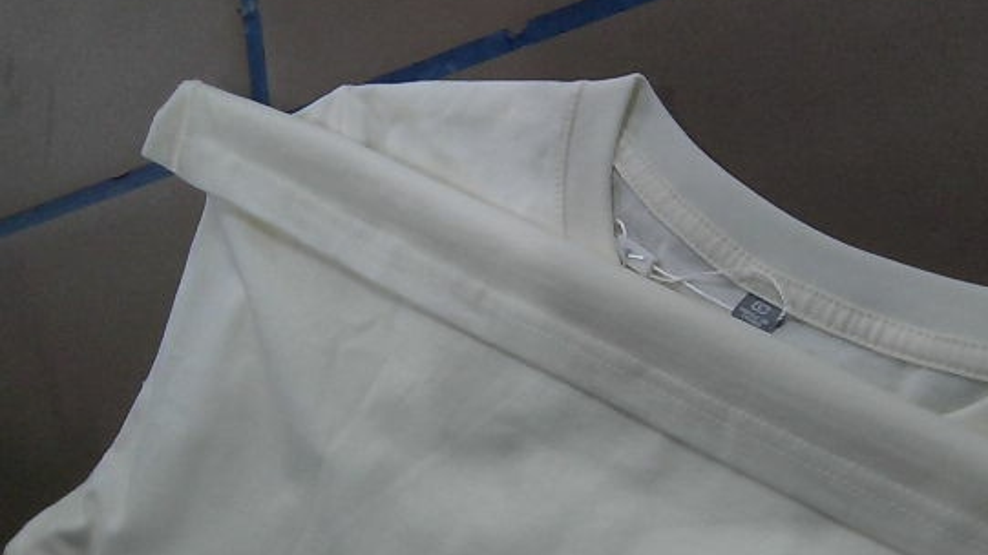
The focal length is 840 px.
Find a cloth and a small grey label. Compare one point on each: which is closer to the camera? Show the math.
Cloth: pixel (461, 502), depth ≈ 31.8 cm
Small grey label: pixel (756, 311), depth ≈ 28.2 cm
Depths: 28.2 < 31.8
Answer: small grey label
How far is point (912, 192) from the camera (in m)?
0.267
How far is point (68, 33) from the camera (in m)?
0.433
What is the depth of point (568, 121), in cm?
31.1
